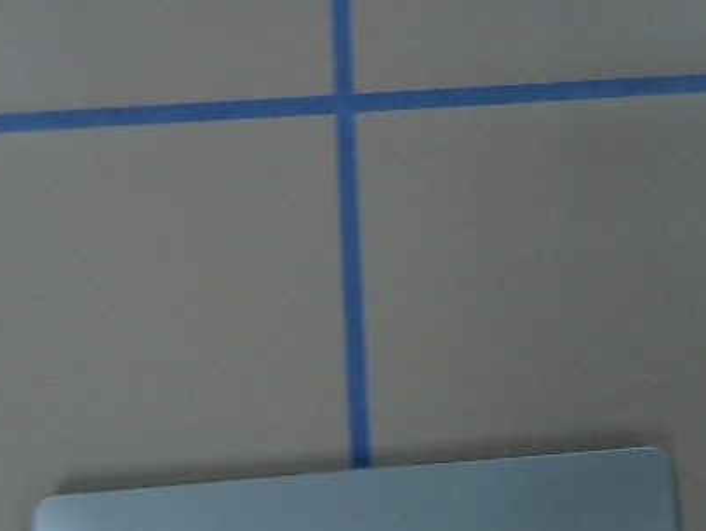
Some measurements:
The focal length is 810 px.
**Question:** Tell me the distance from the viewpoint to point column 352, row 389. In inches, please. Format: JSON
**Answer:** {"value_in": 15.9}

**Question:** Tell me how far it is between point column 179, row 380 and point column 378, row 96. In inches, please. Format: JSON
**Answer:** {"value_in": 6.9}

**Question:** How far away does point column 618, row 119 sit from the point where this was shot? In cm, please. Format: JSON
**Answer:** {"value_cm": 42.4}

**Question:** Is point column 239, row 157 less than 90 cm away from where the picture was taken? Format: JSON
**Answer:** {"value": true}

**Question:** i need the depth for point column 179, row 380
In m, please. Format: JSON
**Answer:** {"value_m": 0.399}

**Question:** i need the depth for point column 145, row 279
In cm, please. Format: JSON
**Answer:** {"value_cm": 40.2}

